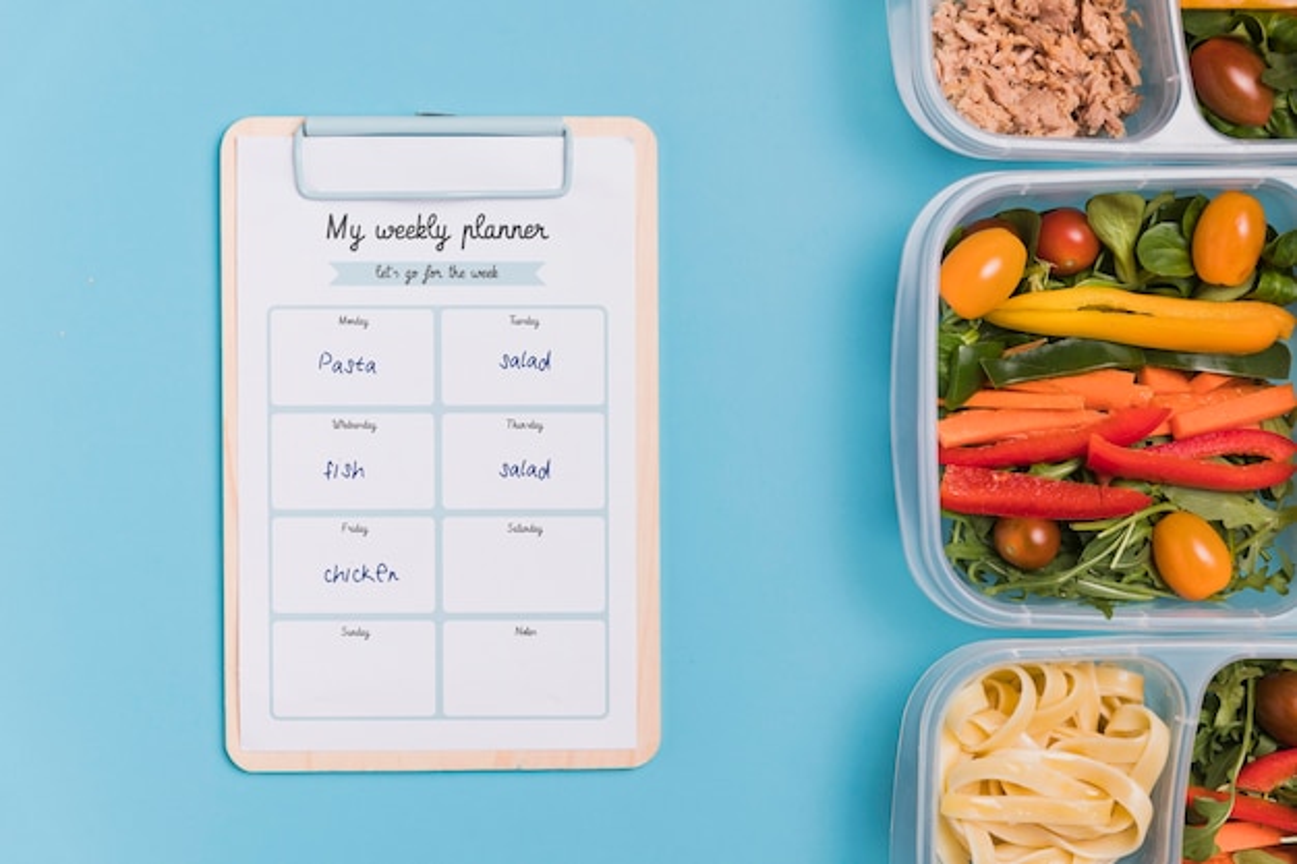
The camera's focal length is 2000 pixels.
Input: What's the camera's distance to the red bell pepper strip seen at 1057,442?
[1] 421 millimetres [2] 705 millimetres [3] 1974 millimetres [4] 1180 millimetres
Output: 2
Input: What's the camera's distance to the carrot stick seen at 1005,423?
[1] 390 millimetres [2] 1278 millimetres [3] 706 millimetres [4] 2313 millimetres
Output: 3
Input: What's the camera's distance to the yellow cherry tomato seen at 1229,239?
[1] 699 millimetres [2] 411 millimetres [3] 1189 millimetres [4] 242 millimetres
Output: 1
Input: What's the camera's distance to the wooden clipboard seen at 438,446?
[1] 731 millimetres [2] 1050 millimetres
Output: 1
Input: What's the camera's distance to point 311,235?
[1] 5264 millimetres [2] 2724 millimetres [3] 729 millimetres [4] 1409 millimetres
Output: 3
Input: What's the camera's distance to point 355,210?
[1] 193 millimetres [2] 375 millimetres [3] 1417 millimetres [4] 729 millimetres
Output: 4
